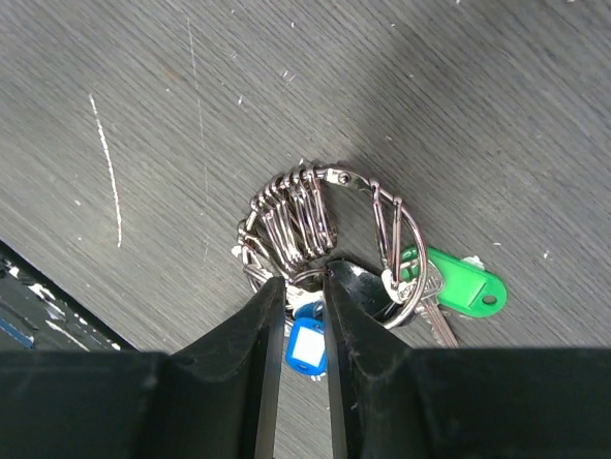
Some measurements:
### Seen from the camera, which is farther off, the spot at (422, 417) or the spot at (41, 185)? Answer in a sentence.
Comparing the spot at (422, 417) with the spot at (41, 185), the object at greater depth is the spot at (41, 185).

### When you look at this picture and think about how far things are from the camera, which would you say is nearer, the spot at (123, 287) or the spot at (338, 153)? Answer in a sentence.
Looking at the spot at (123, 287) and the spot at (338, 153), the camera sits closer to the spot at (338, 153).

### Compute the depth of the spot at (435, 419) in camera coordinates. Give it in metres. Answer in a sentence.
From the lens, the spot at (435, 419) is about 0.033 m away.

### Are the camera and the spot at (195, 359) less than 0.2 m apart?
Yes

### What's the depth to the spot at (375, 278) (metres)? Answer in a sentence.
The distance from the camera to the spot at (375, 278) comes out to 0.182 m.

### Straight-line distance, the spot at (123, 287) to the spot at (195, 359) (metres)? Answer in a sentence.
distance from the spot at (123, 287) to the spot at (195, 359) is roughly 0.180 m

